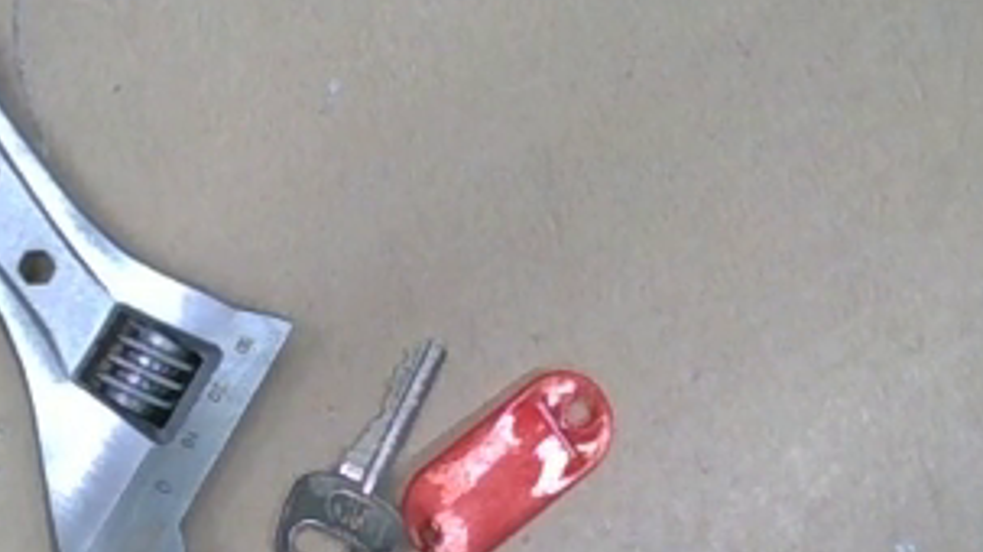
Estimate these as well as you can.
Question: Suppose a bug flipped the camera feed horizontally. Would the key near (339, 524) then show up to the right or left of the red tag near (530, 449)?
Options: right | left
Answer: right

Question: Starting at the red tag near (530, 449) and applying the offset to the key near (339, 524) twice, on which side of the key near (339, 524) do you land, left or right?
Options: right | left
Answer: left

